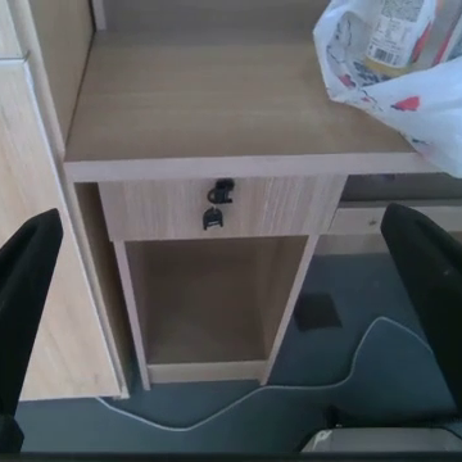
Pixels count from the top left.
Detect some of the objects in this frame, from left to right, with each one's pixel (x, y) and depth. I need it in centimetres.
1. wooden drawer cabinet: [290, 205], 53.2 cm
2. white bottle: [402, 28], 51.9 cm

